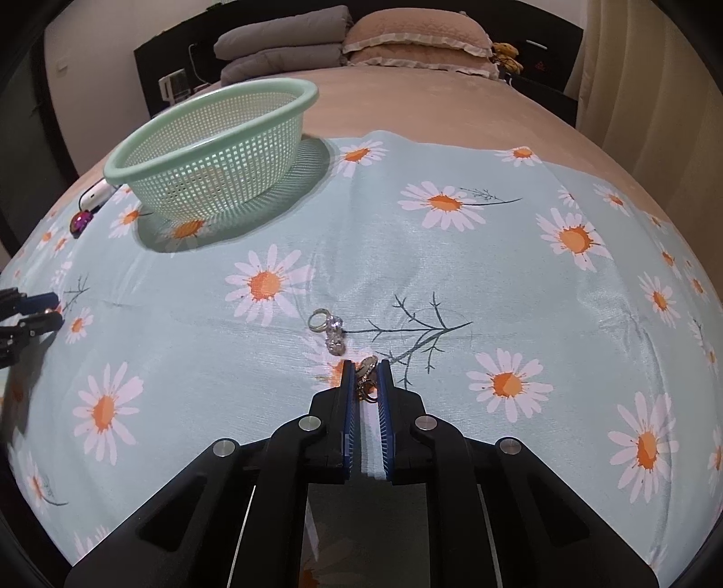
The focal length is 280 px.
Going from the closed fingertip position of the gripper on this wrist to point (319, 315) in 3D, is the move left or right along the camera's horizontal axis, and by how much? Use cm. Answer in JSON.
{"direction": "left", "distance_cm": 2.2}

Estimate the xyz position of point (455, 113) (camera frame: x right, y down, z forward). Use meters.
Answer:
(0.150, -0.298, 0.351)

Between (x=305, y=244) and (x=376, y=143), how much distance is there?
0.14 m

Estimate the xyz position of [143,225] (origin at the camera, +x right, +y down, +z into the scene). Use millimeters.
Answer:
(-208, -73, 198)

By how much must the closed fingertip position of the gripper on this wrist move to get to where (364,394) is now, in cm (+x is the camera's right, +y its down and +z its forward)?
(0.1, 0.4, -1.3)

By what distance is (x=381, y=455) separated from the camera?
0.321 feet

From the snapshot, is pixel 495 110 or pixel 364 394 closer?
pixel 364 394

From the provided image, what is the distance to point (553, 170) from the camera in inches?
8.71

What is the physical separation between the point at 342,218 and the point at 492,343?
0.404ft

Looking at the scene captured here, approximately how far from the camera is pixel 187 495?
0.144ft

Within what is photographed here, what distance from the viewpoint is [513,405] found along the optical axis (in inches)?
4.04

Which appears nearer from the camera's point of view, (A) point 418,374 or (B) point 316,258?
(A) point 418,374

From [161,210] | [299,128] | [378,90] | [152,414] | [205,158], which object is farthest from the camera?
[378,90]

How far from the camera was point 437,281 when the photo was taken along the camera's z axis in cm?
15.0

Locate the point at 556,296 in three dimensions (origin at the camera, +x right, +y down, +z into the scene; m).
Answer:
(0.117, -0.003, 0.137)

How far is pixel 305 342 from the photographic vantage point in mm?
135

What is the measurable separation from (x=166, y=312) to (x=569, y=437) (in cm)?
23.2

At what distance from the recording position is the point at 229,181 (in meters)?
0.17

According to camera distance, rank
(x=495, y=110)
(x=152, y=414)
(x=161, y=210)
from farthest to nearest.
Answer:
(x=495, y=110) > (x=161, y=210) > (x=152, y=414)

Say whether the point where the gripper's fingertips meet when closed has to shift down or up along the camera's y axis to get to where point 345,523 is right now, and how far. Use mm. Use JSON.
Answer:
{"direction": "down", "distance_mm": 48}

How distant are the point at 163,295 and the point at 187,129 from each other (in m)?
0.23

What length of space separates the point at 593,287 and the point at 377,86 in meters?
0.61

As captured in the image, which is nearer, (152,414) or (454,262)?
(152,414)

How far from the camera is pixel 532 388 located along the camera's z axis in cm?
10.6

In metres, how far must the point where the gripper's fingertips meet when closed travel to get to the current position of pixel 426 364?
0.03

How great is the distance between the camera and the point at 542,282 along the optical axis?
14.3cm

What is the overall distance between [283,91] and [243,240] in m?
0.19
